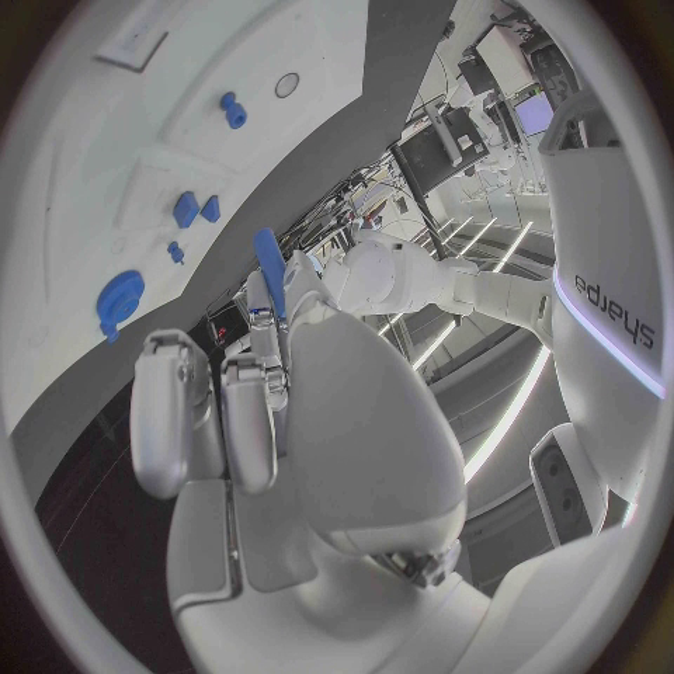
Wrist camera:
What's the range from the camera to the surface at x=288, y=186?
30.0 cm
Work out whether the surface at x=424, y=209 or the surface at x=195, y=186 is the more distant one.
The surface at x=424, y=209
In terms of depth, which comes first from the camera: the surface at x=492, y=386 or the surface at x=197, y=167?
The surface at x=197, y=167
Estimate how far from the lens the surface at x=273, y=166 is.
20.3 cm
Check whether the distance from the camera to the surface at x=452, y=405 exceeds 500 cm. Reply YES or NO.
NO
